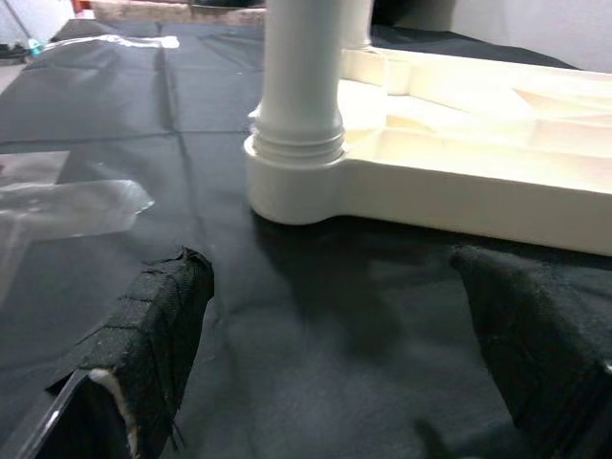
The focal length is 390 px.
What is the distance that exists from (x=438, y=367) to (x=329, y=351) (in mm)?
40

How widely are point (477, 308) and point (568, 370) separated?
30 millimetres

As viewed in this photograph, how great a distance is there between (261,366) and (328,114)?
0.379 feet

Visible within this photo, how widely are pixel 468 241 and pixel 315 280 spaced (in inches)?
3.50

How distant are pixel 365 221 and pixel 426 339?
8.3 cm

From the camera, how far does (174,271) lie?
0.083m

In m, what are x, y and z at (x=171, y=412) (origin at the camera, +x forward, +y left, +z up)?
(0.077, 0.027, -0.036)

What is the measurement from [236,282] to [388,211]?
0.089m

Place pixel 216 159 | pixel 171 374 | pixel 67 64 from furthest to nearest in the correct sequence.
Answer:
pixel 67 64 > pixel 216 159 > pixel 171 374

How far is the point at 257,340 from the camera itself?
147mm

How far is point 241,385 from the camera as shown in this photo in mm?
131

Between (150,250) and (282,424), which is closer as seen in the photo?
(282,424)

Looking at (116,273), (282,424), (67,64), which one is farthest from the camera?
(67,64)

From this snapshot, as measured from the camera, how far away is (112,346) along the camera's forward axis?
6.2cm

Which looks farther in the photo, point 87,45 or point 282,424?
point 87,45

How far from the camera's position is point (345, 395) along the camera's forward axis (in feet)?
0.430

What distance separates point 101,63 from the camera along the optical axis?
1.457 feet

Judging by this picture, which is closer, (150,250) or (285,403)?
(285,403)

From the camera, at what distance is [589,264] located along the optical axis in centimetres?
19.5

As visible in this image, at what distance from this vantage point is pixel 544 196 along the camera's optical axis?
0.183 metres

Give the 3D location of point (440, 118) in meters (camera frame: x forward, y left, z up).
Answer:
(0.320, -0.109, 0.094)

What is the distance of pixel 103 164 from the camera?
25.1cm

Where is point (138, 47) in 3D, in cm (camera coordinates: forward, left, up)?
(52.0, 22.8, 24.8)
